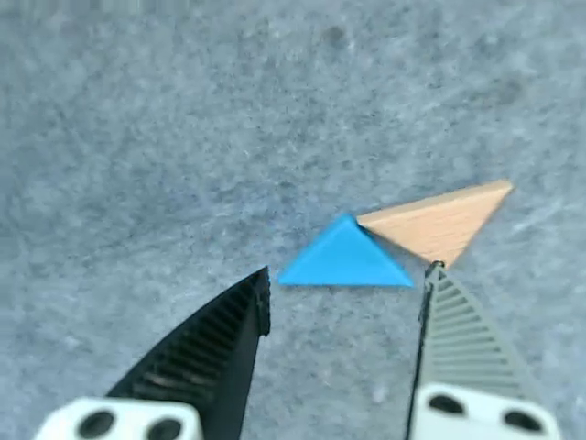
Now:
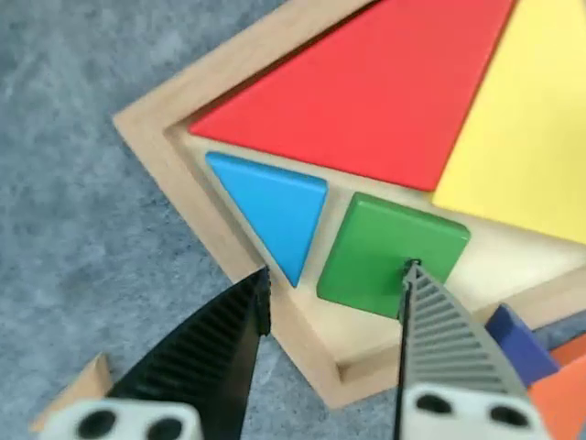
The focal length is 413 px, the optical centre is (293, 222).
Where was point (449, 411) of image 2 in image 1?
on the gripper
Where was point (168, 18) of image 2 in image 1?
out of view
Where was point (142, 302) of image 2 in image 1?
[567, 121]
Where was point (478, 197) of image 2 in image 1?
out of view
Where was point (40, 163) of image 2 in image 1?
out of view
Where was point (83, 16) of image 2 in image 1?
out of view
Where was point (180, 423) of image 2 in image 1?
on the gripper
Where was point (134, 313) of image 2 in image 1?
[550, 133]
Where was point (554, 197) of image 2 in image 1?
out of view
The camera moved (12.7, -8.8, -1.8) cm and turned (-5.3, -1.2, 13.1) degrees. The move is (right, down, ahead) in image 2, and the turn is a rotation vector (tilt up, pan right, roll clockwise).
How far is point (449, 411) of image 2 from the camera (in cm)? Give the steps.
Match in image 1: it moves with the camera, so can't triangulate
Depth ~ 7.2 cm
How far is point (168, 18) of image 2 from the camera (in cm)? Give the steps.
Match in image 1: out of view, so can't triangulate
Depth ~ 10.4 cm
